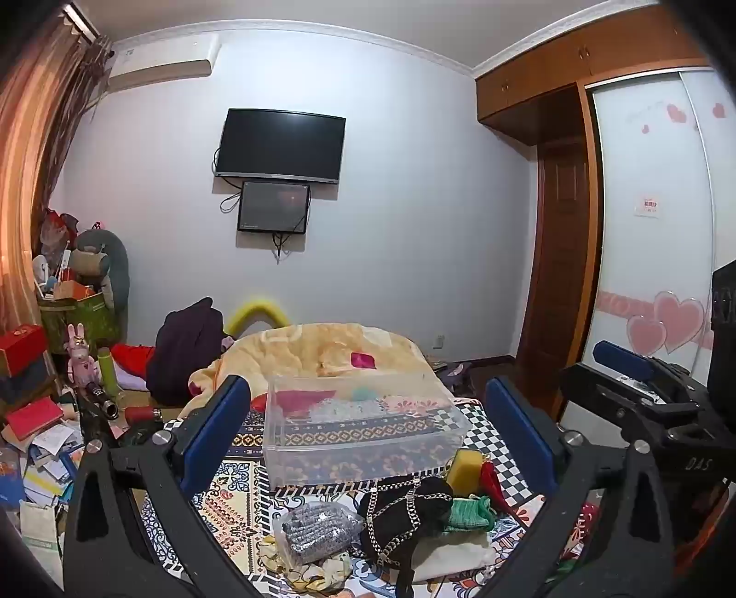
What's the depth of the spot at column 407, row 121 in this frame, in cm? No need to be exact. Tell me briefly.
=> The camera is separated from the spot at column 407, row 121 by 166 centimeters.
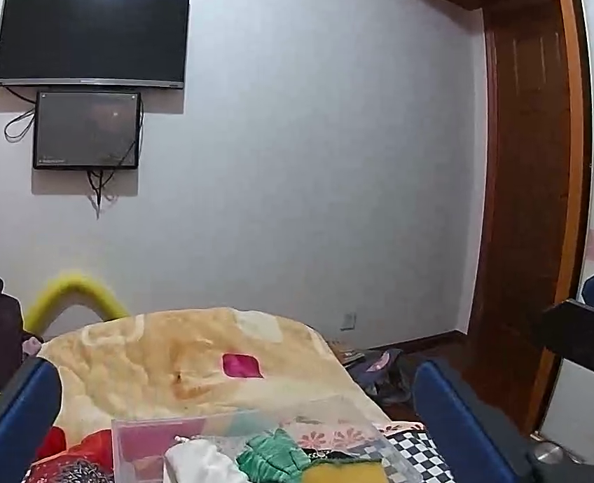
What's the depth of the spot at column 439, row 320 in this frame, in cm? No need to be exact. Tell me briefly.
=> The camera is separated from the spot at column 439, row 320 by 246 centimeters.
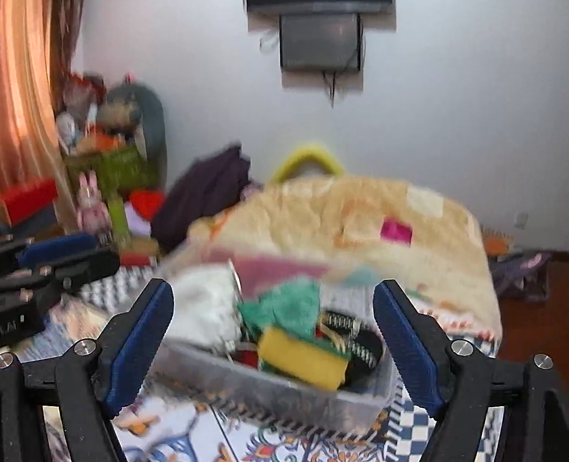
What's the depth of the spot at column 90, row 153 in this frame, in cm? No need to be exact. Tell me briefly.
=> The camera is separated from the spot at column 90, row 153 by 140 centimeters.
